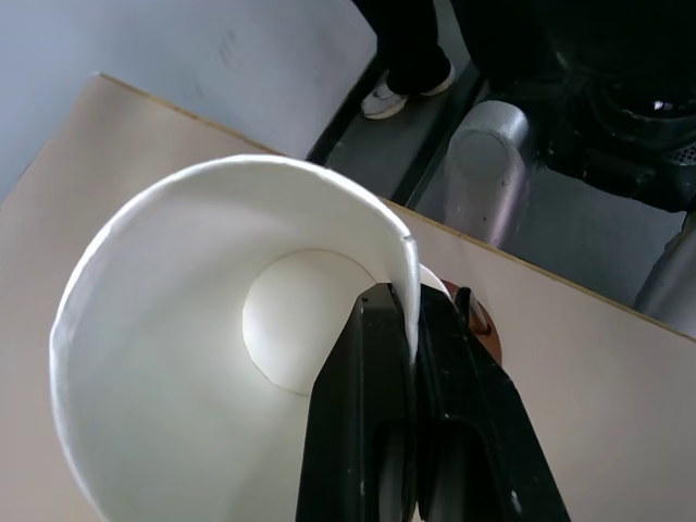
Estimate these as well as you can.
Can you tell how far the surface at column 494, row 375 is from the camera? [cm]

6.5 centimetres

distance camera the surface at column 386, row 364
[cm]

6.5 centimetres

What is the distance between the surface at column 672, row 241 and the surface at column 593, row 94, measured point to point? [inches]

6.8 inches

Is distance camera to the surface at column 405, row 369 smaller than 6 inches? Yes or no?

Yes

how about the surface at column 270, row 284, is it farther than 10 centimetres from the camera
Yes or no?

Yes

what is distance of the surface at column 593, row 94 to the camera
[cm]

33.4 centimetres

